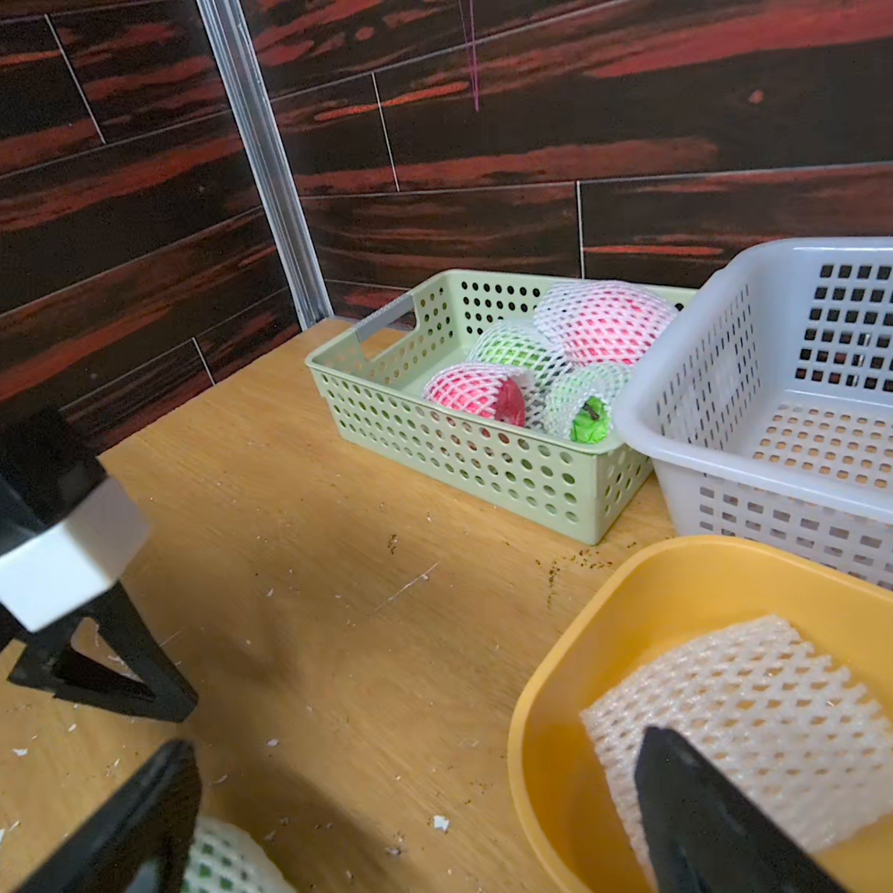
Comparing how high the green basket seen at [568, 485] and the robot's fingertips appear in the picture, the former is higher.
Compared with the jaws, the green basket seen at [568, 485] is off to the right.
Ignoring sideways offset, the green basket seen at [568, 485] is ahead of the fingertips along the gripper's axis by 22.2 centimetres.
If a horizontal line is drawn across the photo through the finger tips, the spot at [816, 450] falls above it.
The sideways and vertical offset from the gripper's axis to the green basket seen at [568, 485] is 9.6 centimetres to the right and 6.8 centimetres down.
